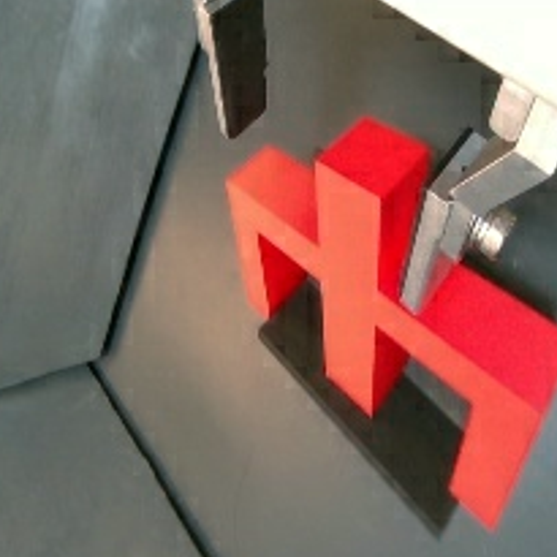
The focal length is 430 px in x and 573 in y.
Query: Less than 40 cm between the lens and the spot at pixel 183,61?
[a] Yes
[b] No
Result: [a]
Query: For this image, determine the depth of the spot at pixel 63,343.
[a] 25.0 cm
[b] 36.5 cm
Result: [b]
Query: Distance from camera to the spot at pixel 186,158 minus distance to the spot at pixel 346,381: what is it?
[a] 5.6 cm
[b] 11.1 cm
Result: [b]
